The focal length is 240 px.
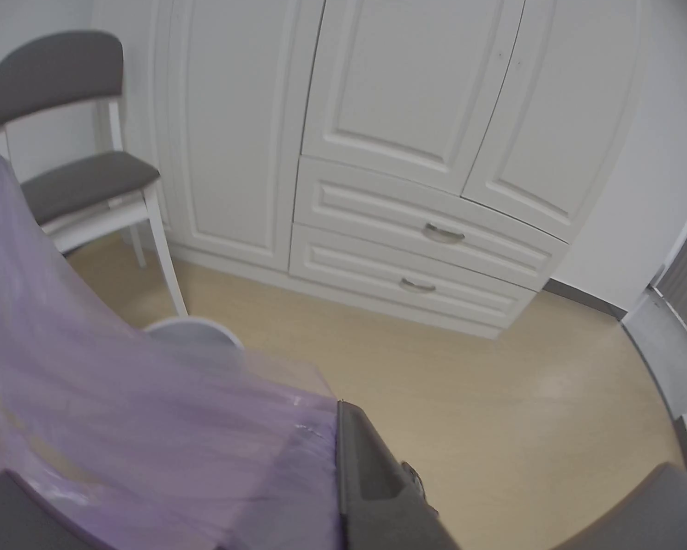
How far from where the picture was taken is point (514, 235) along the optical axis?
57.0 cm

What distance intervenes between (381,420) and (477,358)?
435 mm

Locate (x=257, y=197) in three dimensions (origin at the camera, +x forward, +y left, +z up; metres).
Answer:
(0.614, 0.232, 0.212)

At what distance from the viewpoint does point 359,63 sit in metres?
0.401

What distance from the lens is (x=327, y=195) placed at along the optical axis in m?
0.589

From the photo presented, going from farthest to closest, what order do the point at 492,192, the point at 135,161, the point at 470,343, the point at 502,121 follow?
the point at 470,343 → the point at 492,192 → the point at 502,121 → the point at 135,161

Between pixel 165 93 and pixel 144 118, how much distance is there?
116mm

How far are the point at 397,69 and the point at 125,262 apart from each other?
1.088 metres

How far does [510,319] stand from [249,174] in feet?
3.122

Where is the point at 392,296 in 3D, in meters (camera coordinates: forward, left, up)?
(0.754, -0.156, -0.068)

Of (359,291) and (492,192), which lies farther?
(359,291)

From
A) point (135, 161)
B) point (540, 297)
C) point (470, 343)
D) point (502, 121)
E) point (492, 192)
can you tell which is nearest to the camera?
point (135, 161)

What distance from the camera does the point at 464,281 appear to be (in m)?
0.680

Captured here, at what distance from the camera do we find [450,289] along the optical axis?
2.310ft

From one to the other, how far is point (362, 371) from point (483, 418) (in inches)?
15.18

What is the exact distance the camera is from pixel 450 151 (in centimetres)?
48.5

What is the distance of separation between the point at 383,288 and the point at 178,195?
71.4cm

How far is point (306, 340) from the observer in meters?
0.672

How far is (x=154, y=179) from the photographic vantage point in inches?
14.01

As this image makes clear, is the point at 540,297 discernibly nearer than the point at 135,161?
No

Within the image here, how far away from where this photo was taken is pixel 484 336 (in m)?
0.817

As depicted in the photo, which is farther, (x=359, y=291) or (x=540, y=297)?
(x=540, y=297)

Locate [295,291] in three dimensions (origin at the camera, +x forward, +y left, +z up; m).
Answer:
(0.815, 0.166, -0.058)
